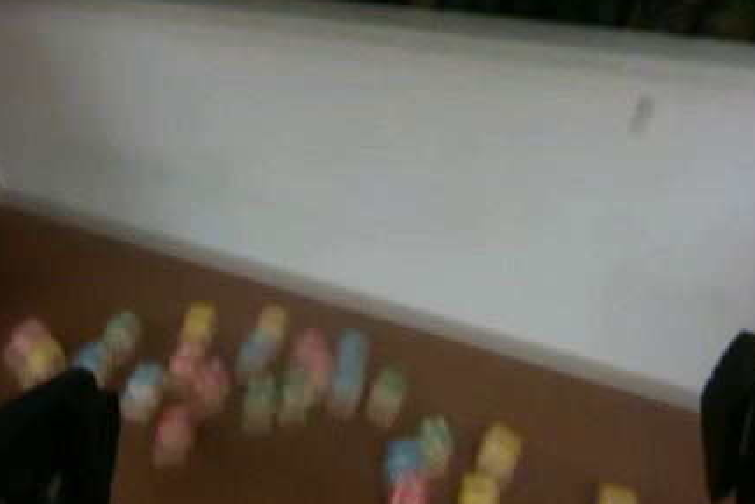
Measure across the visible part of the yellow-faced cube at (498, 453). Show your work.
True size ≈ 4.6 cm
Endpoints: (489, 472), (510, 430)
Size in pixels = √((510 − 489)² + (472 − 430)²) = 47 px
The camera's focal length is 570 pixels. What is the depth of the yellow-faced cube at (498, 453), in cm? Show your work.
Depth = focal length × true size / size in pixels = 570 × 4.6 / 47 = 55.8 cm
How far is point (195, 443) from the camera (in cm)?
59.5
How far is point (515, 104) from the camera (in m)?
0.599
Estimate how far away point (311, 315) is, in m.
0.777
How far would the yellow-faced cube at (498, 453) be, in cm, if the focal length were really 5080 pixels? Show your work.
Depth = focal length × true size / size in pixels = 5080 × 4.6 / 47 = 497.2 cm
